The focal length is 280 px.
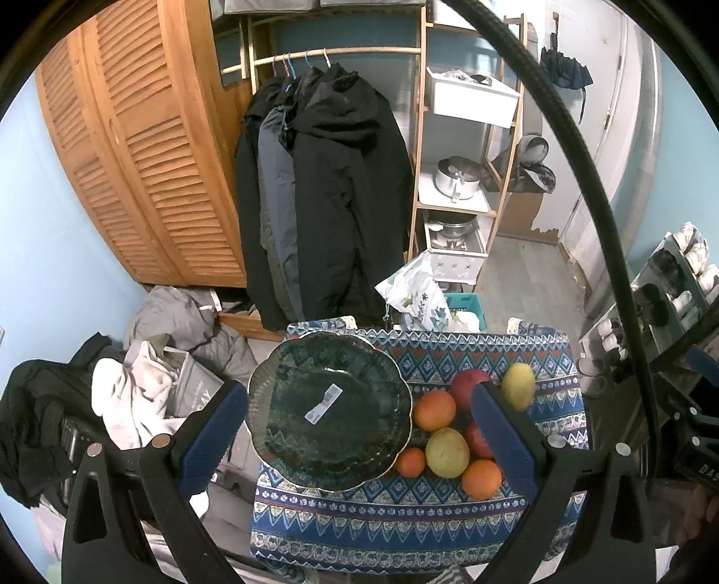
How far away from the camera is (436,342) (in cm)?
46.7

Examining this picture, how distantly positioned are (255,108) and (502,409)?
77.1cm

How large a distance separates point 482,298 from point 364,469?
52.48 inches

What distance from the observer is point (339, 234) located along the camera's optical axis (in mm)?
693

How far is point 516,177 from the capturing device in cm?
73.0

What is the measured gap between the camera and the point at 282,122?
1.801 feet

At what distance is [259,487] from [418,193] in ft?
2.976

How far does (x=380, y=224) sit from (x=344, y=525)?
696 millimetres

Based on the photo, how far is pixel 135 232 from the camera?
2.503 feet

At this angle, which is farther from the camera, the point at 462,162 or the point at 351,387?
the point at 462,162

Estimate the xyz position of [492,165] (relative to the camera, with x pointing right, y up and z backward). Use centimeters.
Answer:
(48.7, 49.4, -82.0)

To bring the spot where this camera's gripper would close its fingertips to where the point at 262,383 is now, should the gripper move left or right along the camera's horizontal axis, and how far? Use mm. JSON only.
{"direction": "left", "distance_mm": 149}

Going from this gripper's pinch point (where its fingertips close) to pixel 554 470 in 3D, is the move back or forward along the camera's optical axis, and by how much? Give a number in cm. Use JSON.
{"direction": "back", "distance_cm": 7.9}

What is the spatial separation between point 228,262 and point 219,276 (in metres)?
0.111

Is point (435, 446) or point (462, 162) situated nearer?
point (435, 446)

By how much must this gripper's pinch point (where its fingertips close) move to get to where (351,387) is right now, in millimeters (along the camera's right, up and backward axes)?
(-11, -105, -310)

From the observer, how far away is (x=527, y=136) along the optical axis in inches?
24.10

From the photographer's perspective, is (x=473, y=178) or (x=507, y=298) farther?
(x=507, y=298)

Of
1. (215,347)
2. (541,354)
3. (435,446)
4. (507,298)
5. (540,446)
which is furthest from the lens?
(507,298)

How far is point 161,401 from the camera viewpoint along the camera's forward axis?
0.583 m

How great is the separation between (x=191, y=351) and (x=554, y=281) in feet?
6.954

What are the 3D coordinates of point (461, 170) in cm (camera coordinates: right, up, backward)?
(34.0, 43.6, -78.5)

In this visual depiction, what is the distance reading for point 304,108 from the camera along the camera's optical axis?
0.501 metres

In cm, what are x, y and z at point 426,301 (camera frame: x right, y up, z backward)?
(23.7, 0.6, -93.0)

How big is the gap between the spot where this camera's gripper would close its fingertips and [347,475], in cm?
29.2

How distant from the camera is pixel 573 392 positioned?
0.382 metres

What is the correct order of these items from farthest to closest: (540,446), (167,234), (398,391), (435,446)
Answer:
1. (167,234)
2. (398,391)
3. (435,446)
4. (540,446)
